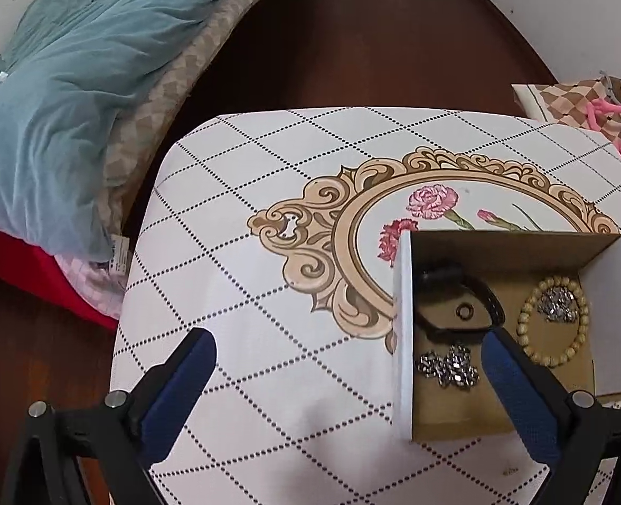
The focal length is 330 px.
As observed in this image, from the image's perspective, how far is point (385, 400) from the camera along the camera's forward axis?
210mm

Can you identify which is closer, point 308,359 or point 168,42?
point 308,359

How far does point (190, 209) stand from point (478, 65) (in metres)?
1.317

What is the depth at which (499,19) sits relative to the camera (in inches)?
46.47

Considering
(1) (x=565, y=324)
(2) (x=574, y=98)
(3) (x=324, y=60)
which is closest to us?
(1) (x=565, y=324)

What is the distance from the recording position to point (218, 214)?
0.301 metres

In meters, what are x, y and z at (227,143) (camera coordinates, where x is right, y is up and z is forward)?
(-0.095, 0.120, 0.343)

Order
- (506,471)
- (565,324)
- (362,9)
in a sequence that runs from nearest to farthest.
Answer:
1. (506,471)
2. (565,324)
3. (362,9)

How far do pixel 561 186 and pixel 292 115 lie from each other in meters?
0.309

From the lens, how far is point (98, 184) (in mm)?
342

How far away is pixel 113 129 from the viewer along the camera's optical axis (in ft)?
1.211

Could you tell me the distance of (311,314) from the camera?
0.810 feet

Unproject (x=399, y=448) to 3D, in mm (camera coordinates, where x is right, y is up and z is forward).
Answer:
(58, -139, 192)

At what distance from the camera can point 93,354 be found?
748 mm

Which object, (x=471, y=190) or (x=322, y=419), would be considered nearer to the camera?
(x=322, y=419)

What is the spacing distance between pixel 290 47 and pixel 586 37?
3.960 feet

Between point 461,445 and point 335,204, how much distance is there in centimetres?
22.6

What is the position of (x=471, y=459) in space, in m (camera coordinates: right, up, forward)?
(0.110, -0.152, 0.177)

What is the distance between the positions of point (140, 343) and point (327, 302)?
172mm

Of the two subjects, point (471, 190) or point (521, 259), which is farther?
point (471, 190)

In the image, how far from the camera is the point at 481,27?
3.966 ft

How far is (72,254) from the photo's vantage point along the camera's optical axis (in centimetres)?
31.0

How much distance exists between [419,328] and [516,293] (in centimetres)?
8.8
